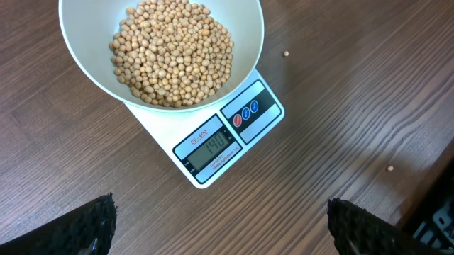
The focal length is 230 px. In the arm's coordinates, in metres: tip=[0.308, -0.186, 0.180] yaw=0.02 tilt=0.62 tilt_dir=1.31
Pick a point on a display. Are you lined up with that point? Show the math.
Display: pixel (216, 144)
Spot straight below the gripper: (196, 177)
Gap right in the image ≈ 0.023 m
Gap up in the image ≈ 0.040 m
Image right, in the arm's axes = (cos(yaw), sin(yaw)) = (cos(0.02), sin(0.02)) = (1.000, 0.020)
Image up, in the arm's axes = (-sin(yaw), cos(yaw)) = (-0.020, 1.000)
Move = gap right * image right + gap up * image up = 0.023 * (1.000, 0.020) + 0.040 * (-0.020, 1.000) = (0.022, 0.040) m
New position = tip + move = (0.308, -0.186) + (0.022, 0.040) = (0.330, -0.146) m
Length of the move = sqrt(0.022^2 + 0.040^2) = 0.046 m
Lined up (within 0.02 m)? 0.046 >= 0.02, so no
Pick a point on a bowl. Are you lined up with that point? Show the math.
Bowl: pixel (90, 18)
Spot straight below the gripper: (196, 177)
Gap right in the image ≈ -0.104 m
Gap up in the image ≈ 0.145 m
Image right, in the arm's axes = (cos(yaw), sin(yaw)) = (cos(0.02), sin(0.02)) = (1.000, 0.020)
Image up, in the arm's axes = (-sin(yaw), cos(yaw)) = (-0.020, 1.000)
Move = gap right * image right + gap up * image up = -0.104 * (1.000, 0.020) + 0.145 * (-0.020, 1.000) = (-0.107, 0.143) m
New position = tip + move = (0.308, -0.186) + (-0.107, 0.143) = (0.201, -0.043) m
Length of the move = sqrt((-0.107)^2 + 0.143^2) = 0.179 m
Lined up (within 0.02 m)? 0.179 >= 0.02, so no
